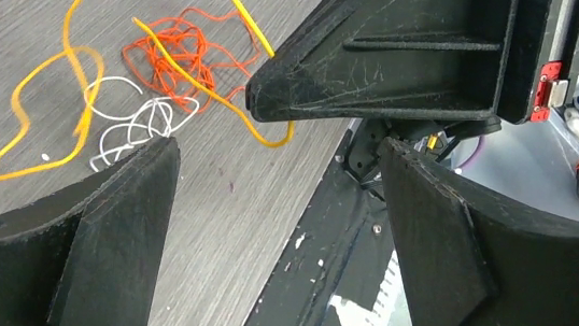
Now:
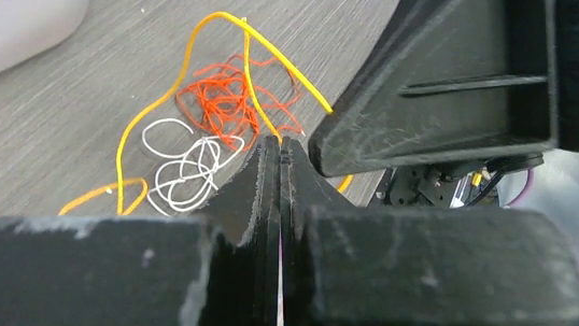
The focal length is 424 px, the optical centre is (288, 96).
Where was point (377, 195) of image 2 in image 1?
[336, 158]
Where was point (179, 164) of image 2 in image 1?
[126, 127]
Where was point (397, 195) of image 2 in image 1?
[356, 158]
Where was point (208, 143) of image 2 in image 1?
[159, 105]
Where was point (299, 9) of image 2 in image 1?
out of view
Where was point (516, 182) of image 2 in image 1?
[466, 147]
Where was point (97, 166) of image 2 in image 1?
[31, 129]
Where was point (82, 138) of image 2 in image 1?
[12, 98]
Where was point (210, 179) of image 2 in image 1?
hidden
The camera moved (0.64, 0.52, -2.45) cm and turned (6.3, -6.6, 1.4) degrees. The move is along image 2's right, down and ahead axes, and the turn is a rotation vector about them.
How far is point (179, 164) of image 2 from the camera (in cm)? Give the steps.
Match in image 1: (126, 127)
Lens distortion: small
Without the rotation = (126, 127) rotated by (-6.3, 6.6, -1.4) degrees = (179, 176)
Disparity in y = 176 − 164 = 12 px
Pixels from centre = 176 − 96 = 80 px
Depth = (focal length × move down − pixels from centre × move ahead) / disparity = (424 × 0.52 − 80 × (-2.45)) / 12 = (220.48 − (-196)) / 12 = 416.48 / 12 = 34.7 cm
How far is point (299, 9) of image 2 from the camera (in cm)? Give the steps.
Match in image 1: out of view, so can't triangulate
Depth by eye ≈ 49.5 cm
